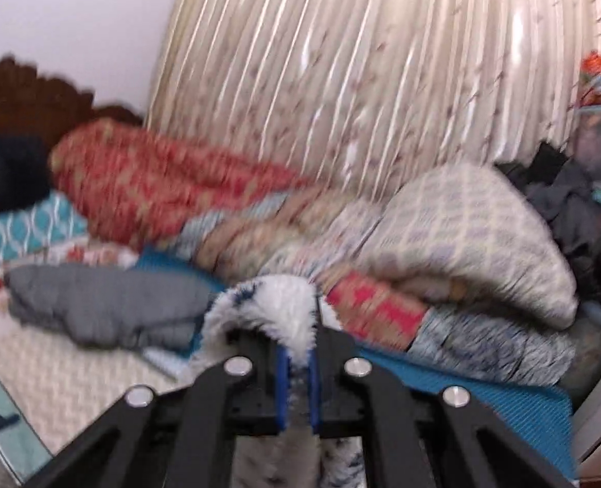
Question: So how far away from us is pixel column 194, row 14 in this picture?
Answer: 1352mm.

Question: Is pixel column 280, row 315 more remote from the camera than pixel column 543, row 211? True or false?
Answer: False.

Question: Has pixel column 452, row 368 got more than 1000mm of space between it and the camera? True or false?
Answer: False.

Question: Find which of pixel column 480, row 291 and pixel column 417, row 11 lies farther from the camera.
Answer: Pixel column 417, row 11.

Question: Is pixel column 237, row 222 more distant from the camera than 1700mm? True or false?
Answer: False.

Question: what's the real distance pixel column 543, row 211 to pixel column 237, row 222
Answer: 930mm.

